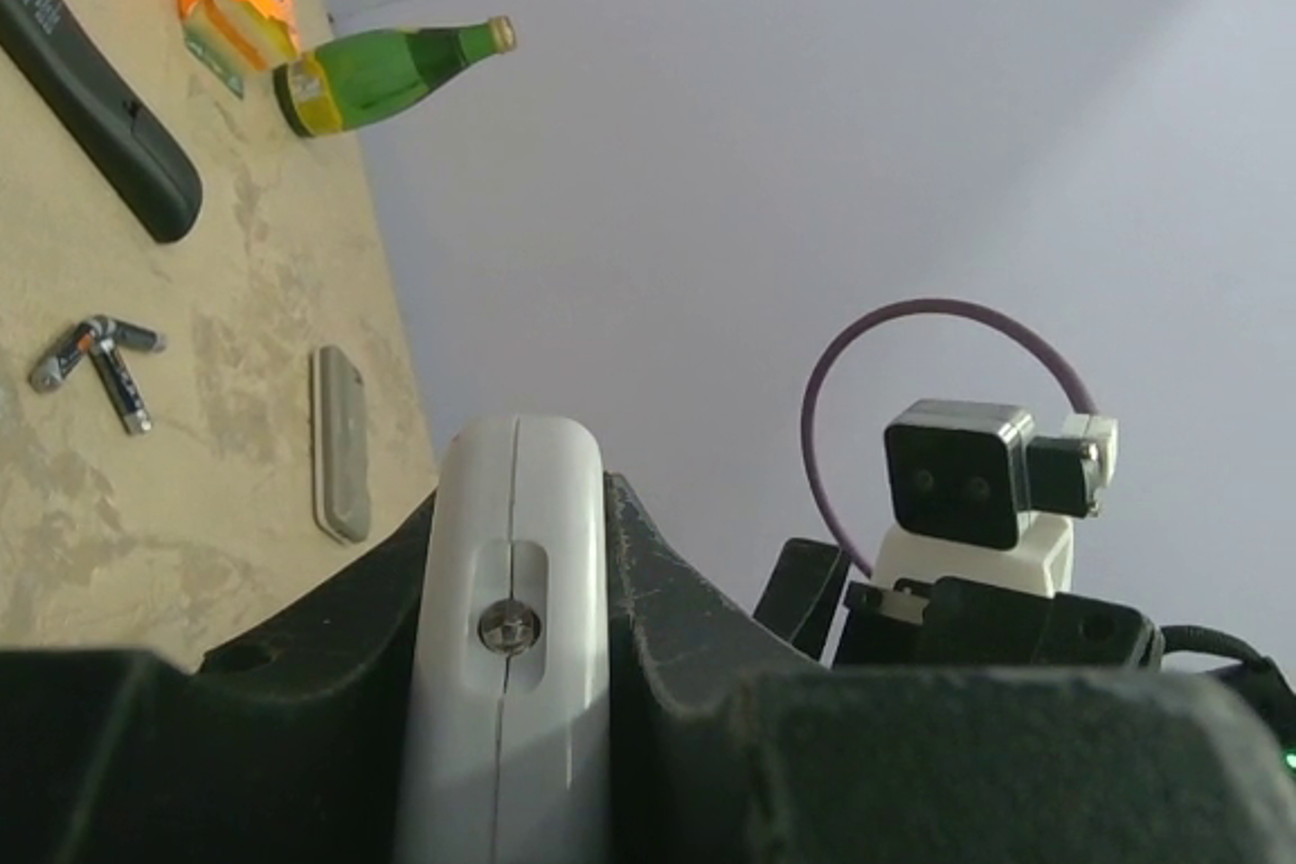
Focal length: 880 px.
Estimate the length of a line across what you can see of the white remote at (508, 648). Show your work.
Actual size ≈ 1.7 cm
Edges: (417, 648), (606, 648)
Apparent size = 606 - 417 = 189 px
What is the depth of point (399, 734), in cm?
7.5
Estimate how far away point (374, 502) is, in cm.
63.7
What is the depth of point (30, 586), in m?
0.295
